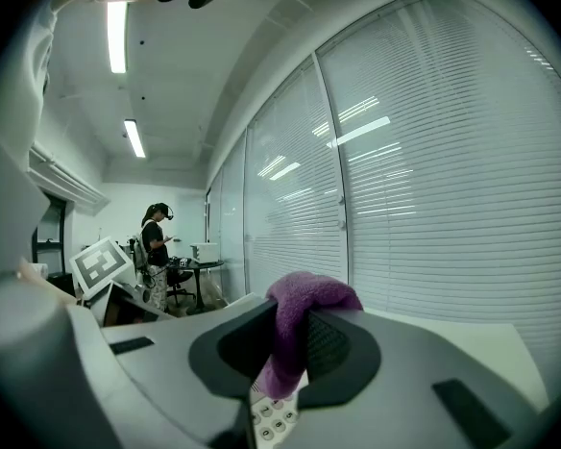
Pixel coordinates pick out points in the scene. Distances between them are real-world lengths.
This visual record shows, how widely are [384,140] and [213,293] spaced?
3123 millimetres

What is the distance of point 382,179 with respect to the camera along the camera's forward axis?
456 mm

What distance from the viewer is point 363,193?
0.522m

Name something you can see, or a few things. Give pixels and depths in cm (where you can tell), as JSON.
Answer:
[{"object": "person", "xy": [156, 242], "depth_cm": 136.5}, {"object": "purple cloth", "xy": [291, 328]}, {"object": "keypad", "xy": [273, 416]}]

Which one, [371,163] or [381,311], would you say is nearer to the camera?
[381,311]

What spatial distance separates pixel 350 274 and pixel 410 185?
0.412m

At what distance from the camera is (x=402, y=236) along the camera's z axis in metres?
0.404

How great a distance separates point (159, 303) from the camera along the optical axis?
137.9cm

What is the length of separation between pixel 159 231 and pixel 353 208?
195.0cm

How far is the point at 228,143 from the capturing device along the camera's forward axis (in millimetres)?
2237

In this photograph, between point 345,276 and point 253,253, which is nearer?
point 345,276

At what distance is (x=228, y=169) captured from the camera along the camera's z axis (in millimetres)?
2186

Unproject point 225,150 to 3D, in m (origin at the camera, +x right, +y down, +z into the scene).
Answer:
(-0.985, -1.311, 2.352)

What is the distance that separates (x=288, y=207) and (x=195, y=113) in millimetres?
3121

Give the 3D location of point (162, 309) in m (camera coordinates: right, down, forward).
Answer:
(-1.528, 1.073, 1.425)

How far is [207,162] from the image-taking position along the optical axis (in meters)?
4.174

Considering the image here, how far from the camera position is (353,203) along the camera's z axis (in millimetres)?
560

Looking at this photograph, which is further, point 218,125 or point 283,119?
point 218,125
